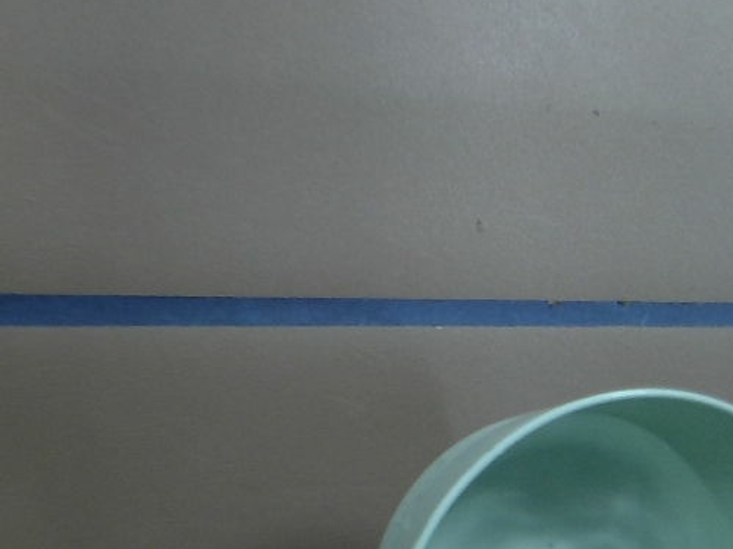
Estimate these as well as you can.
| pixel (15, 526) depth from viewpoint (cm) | 19.3 |
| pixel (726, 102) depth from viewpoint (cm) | 29.6 |
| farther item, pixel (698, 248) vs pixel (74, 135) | pixel (698, 248) |
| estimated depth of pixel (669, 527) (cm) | 21.1 |
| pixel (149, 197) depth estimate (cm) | 21.6 |
